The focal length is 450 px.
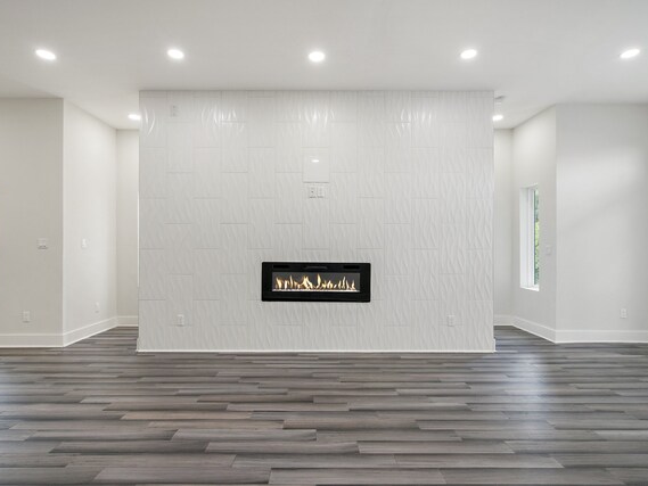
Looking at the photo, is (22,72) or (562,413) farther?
(22,72)

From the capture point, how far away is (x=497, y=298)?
6992 mm

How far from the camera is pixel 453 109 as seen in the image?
5189 mm

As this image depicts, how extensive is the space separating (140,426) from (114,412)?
1.24ft

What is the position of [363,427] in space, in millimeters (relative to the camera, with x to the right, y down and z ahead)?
(257, 1189, 2894)

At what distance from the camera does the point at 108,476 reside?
225 centimetres

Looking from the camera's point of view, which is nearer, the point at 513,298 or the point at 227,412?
the point at 227,412

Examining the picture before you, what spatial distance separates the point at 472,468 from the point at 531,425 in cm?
84

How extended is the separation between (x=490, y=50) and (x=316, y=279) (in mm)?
2902

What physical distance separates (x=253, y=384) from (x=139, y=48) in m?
3.18

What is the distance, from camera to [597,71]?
466 centimetres

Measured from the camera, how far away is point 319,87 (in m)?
5.05

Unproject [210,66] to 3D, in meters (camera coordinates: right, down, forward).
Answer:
(-1.15, -1.78, 4.50)

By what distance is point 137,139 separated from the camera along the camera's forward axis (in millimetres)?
6928

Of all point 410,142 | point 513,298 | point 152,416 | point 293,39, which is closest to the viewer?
point 152,416

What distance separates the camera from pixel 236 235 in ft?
16.8

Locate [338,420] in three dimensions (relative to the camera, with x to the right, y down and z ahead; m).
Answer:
(0.10, 1.19, 3.01)

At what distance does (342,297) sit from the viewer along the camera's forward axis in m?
5.10

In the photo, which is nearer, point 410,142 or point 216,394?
point 216,394

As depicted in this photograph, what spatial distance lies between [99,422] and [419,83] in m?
4.39

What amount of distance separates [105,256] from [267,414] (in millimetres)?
4573

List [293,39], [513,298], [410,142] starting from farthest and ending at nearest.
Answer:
1. [513,298]
2. [410,142]
3. [293,39]

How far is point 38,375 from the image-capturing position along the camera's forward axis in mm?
4114
